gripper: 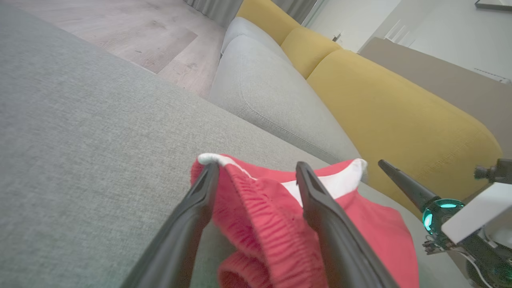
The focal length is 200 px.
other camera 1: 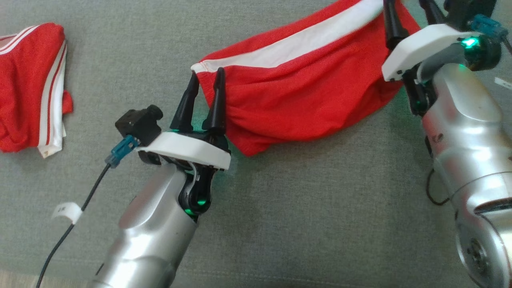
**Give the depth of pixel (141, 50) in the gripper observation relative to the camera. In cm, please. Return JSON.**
{"result_cm": 105.3}

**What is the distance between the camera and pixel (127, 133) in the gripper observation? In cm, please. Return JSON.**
{"result_cm": 15.5}

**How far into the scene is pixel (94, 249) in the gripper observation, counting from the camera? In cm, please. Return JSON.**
{"result_cm": 9.5}

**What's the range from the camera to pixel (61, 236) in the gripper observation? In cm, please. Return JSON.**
{"result_cm": 9.1}

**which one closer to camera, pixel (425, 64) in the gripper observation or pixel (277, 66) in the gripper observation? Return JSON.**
{"result": "pixel (277, 66) in the gripper observation"}

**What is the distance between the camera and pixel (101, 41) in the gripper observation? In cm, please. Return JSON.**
{"result_cm": 89.2}

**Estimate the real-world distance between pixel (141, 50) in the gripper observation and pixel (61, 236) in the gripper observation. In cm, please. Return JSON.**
{"result_cm": 125.8}

